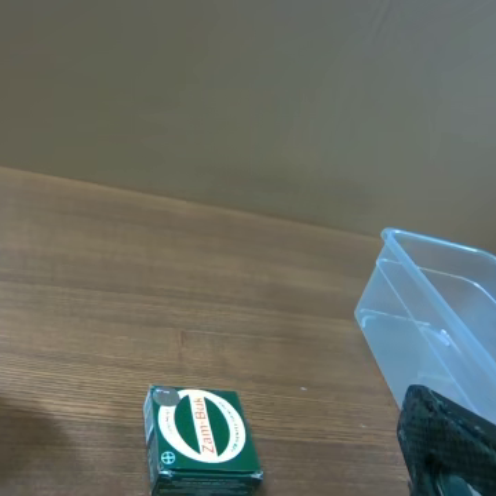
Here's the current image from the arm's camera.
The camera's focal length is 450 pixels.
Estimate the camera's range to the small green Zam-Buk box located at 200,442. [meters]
0.259
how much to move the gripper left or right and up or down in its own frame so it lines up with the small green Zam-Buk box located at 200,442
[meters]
right: 0.008 / down: 0.143
